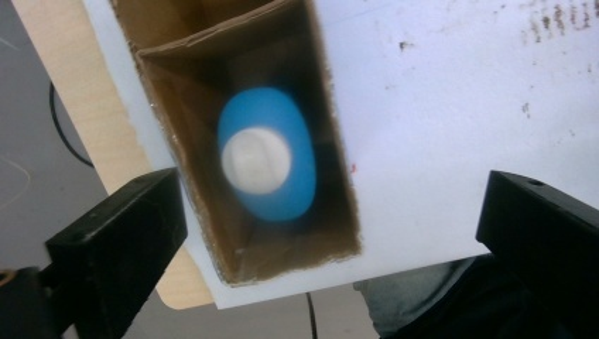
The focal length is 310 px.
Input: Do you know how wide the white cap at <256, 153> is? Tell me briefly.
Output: Looks like 3.2 cm.
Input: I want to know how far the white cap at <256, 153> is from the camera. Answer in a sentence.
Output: I'd say 13.9 cm.
